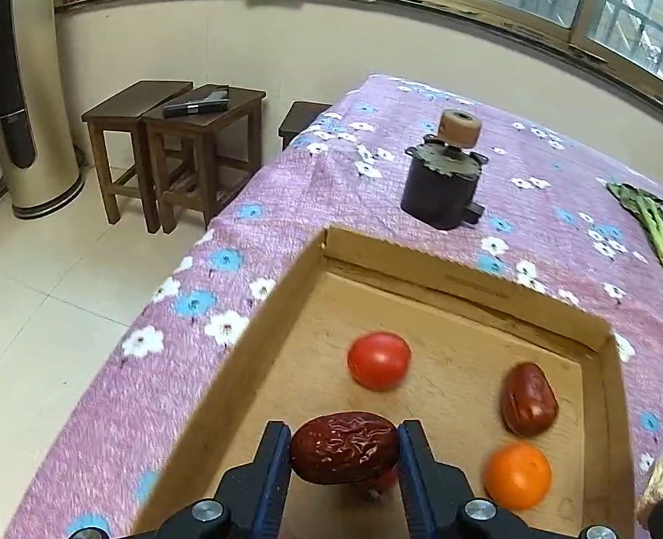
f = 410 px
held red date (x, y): (x=344, y=447)
